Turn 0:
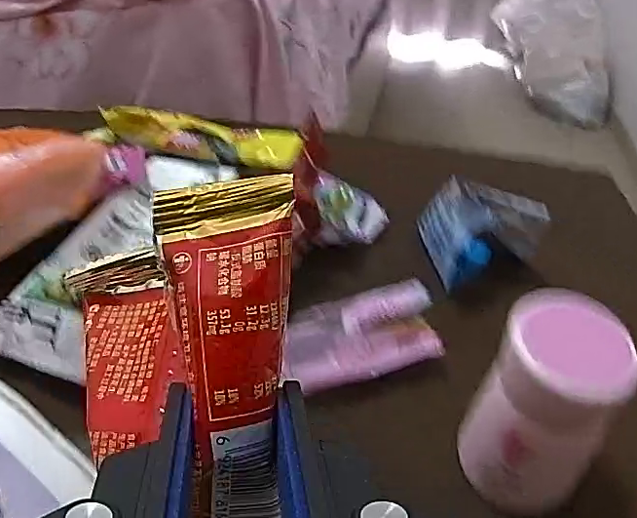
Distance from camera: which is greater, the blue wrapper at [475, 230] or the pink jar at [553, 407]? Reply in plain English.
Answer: Out of the blue wrapper at [475, 230] and the pink jar at [553, 407], the one further from the camera is the blue wrapper.
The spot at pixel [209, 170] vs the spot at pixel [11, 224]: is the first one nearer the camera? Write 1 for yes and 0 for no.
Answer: 0
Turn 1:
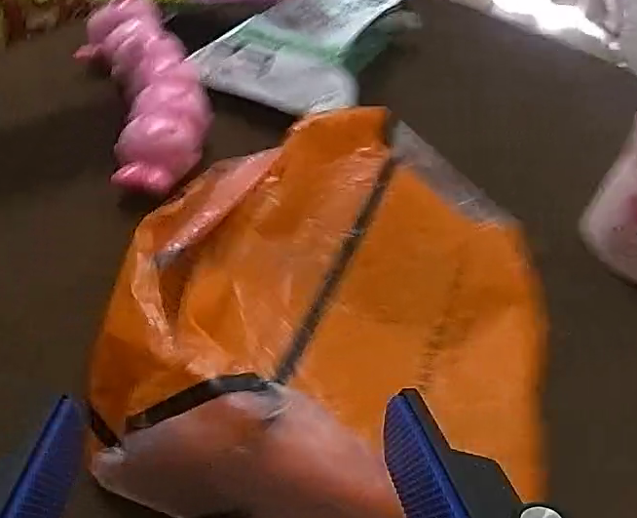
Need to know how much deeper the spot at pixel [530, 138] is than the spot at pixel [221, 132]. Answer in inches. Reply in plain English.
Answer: In this image, the spot at pixel [530, 138] is behind the spot at pixel [221, 132] by roughly 2.4 in.
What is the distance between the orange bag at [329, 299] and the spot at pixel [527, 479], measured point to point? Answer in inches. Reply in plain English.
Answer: Between the orange bag at [329, 299] and the spot at pixel [527, 479], the distance is 2.9 in.
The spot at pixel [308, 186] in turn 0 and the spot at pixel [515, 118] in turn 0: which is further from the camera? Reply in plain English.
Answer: Measured from the camera, the farther of the spot at pixel [308, 186] in turn 0 and the spot at pixel [515, 118] in turn 0 is the spot at pixel [515, 118] in turn 0.
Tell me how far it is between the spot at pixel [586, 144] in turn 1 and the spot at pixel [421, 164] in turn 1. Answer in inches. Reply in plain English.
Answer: The actual distance between the spot at pixel [586, 144] in turn 1 and the spot at pixel [421, 164] in turn 1 is close to 7.6 in.
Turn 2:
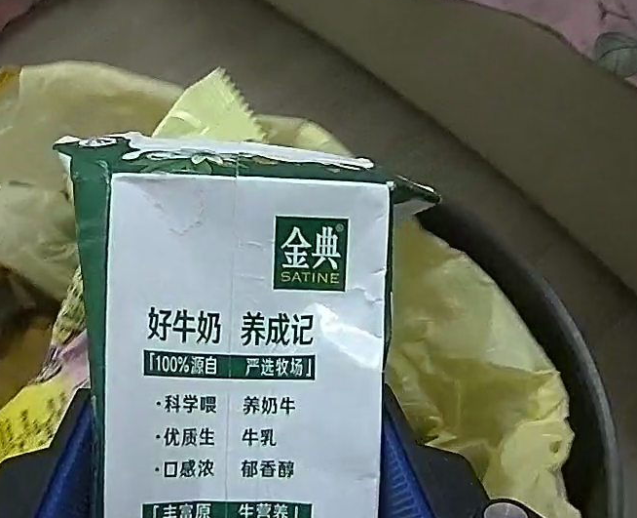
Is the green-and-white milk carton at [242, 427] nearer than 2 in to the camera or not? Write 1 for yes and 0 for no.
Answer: 0
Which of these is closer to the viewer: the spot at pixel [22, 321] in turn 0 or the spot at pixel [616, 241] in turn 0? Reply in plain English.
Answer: Out of the spot at pixel [22, 321] in turn 0 and the spot at pixel [616, 241] in turn 0, closest to the camera is the spot at pixel [22, 321] in turn 0.
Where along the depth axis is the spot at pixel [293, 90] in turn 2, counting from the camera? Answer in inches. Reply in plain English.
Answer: Along the camera's viewing axis, the spot at pixel [293, 90] in turn 2 is 38.2 in out.
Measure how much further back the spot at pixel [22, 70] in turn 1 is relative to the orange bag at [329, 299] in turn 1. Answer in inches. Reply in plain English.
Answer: Compared with the orange bag at [329, 299] in turn 1, the spot at pixel [22, 70] in turn 1 is farther from the lens by 4.5 in.
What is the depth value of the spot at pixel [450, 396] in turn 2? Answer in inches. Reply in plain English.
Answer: The spot at pixel [450, 396] in turn 2 sits 5.5 in from the camera.
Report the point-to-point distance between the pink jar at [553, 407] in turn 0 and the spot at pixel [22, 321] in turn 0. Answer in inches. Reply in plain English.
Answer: The Euclidean distance from the pink jar at [553, 407] in turn 0 to the spot at pixel [22, 321] in turn 0 measures 8.1 in.
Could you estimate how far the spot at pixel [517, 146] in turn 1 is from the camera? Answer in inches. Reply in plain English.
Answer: Along the camera's viewing axis, the spot at pixel [517, 146] in turn 1 is 12.5 in out.
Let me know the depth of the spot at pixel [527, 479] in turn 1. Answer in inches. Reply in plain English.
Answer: The spot at pixel [527, 479] in turn 1 has a depth from the camera of 5.7 in.
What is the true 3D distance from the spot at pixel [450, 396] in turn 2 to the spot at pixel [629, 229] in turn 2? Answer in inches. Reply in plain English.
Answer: The Euclidean distance from the spot at pixel [450, 396] in turn 2 to the spot at pixel [629, 229] in turn 2 measures 18.9 in.
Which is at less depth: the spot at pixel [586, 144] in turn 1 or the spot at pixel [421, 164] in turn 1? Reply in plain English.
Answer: Of the spot at pixel [586, 144] in turn 1 and the spot at pixel [421, 164] in turn 1, the one in front from the camera's view is the spot at pixel [421, 164] in turn 1.
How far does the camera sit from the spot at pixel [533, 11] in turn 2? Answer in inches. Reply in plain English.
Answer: The camera sees the spot at pixel [533, 11] in turn 2 at a depth of 19.0 in.
